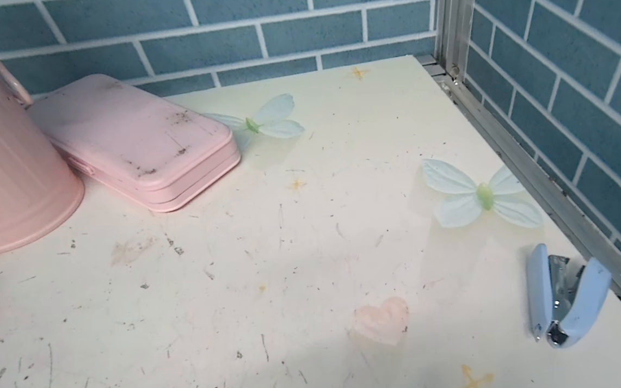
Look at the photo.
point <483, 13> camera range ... 0.444 m
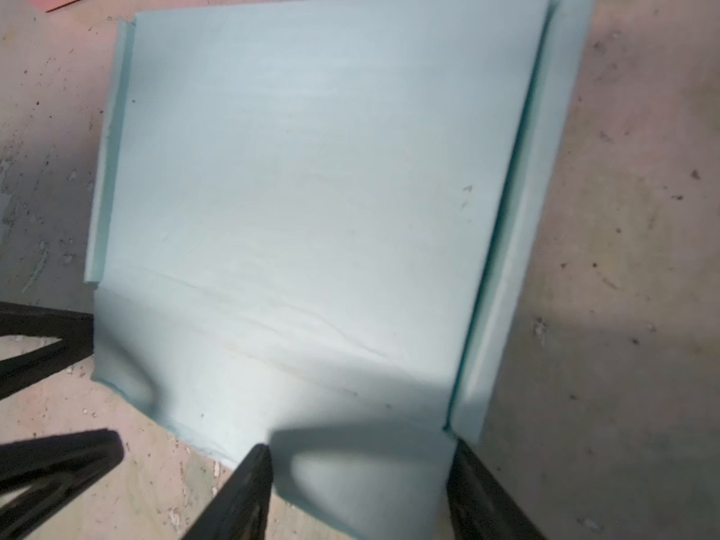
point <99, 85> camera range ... 0.217 m
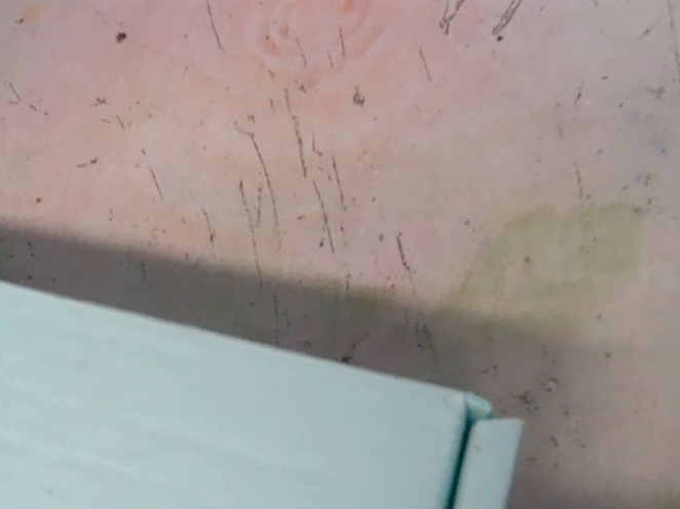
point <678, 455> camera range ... 0.134 m
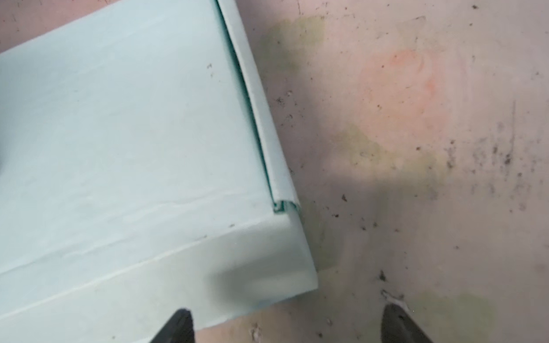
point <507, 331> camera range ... 0.115 m
